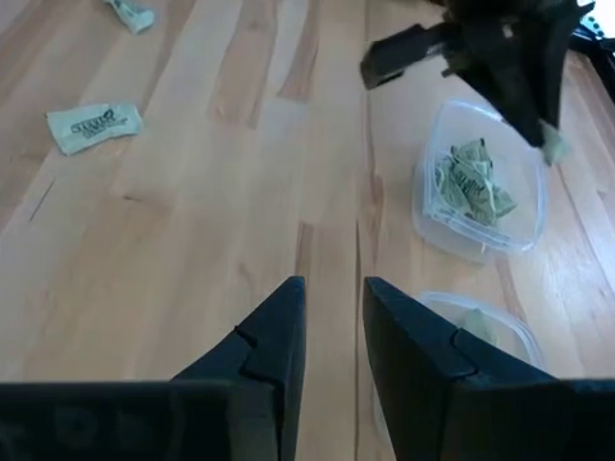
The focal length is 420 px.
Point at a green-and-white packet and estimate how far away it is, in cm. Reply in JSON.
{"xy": [85, 126], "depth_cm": 29.2}
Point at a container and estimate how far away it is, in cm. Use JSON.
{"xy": [467, 122], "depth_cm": 36.5}
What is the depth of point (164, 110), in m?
0.325
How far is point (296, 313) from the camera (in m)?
0.083
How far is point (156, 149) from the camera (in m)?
0.302
